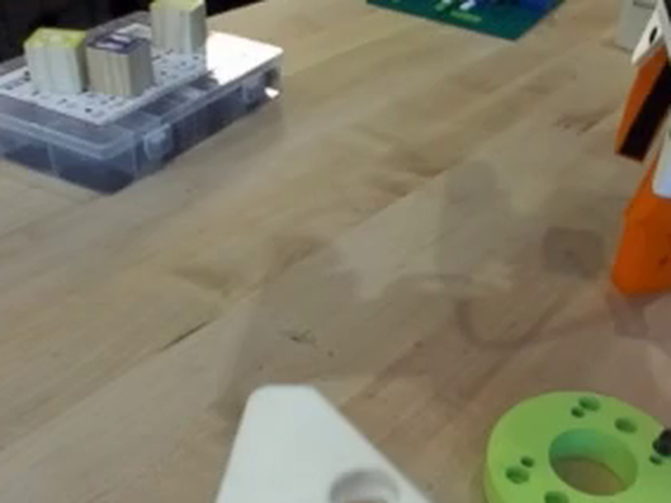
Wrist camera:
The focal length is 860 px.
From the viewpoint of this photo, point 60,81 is 0.556 m away.
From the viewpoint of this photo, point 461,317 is 0.444 m away.
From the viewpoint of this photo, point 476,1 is 0.873 m away.
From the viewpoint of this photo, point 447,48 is 0.765 m away.
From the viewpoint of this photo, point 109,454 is 0.360 m away.
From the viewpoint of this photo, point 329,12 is 0.821 m away.
